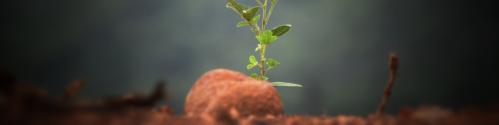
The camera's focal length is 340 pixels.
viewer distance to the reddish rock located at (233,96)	19.9 cm
